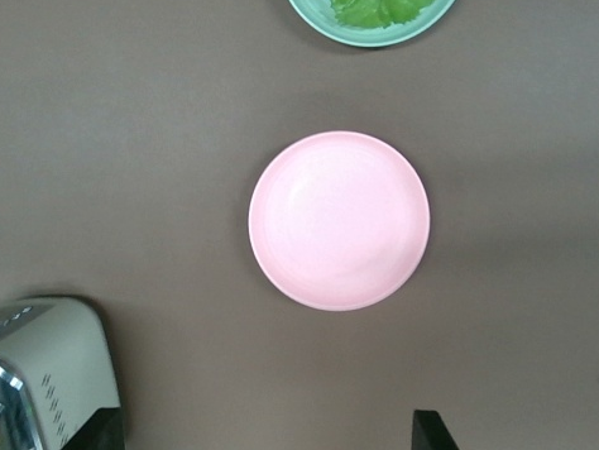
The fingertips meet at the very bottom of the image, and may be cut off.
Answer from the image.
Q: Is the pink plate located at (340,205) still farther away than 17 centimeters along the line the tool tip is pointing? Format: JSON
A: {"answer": true}
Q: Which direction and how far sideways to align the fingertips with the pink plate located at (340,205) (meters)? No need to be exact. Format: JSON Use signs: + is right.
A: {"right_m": 0.06}
